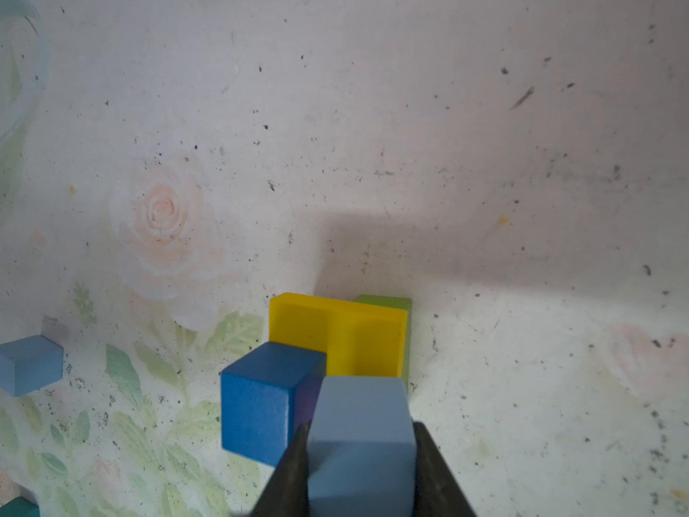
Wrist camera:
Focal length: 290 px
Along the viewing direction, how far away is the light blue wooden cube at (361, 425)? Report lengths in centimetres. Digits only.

8.1

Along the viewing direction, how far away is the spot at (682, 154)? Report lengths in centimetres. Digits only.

11.1

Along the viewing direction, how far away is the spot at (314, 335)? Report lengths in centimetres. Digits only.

12.4

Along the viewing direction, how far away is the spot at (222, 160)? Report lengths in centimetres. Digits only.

18.6

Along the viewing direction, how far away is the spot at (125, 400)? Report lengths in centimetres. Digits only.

24.0

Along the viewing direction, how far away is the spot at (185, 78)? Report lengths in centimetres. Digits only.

18.9

